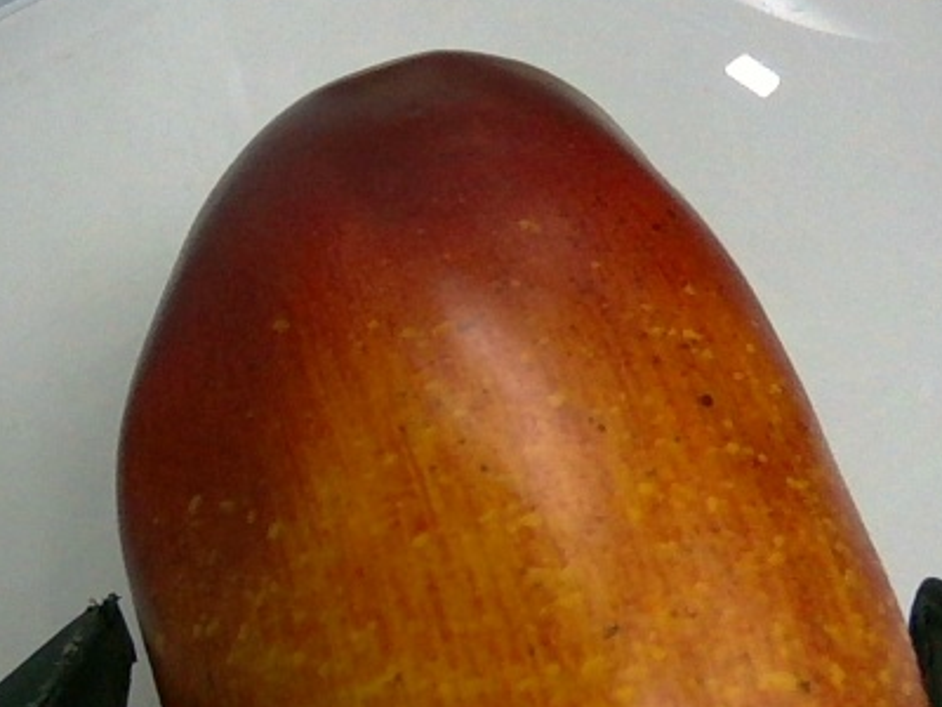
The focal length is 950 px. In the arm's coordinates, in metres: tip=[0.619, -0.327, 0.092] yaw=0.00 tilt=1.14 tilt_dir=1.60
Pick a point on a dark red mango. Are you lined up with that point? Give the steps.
Dark red mango: pixel (500, 545)
Going straight down, the gripper lands at: (510, 615)
Error right in the picture ≈ -0.001 m
Error up in the picture ≈ -0.011 m, after correcting for the viewing angle (in raw pixels, the point is above the landing spot)
Picture right, in the arm's axes = (cos(yaw), sin(yaw)) = (cos(0.00), sin(0.00)) = (1.000, 0.000)
Picture up, in the arm's axes = (-sin(yaw), cos(yaw)) = (0.000, 1.000)
Move = error right × picture right + error up × picture up = -0.001 × (1.000, 0.000) + (-0.011) × (0.000, 1.000) = (-0.001, -0.011) m
New position = tip + move = (0.619, -0.327) + (-0.001, -0.011) = (0.618, -0.338) m
Distance to move = √((-0.001)² + (-0.011)²) = 0.011 m
Lined up (within 0.02 m)? 0.011 < 0.02, so yes
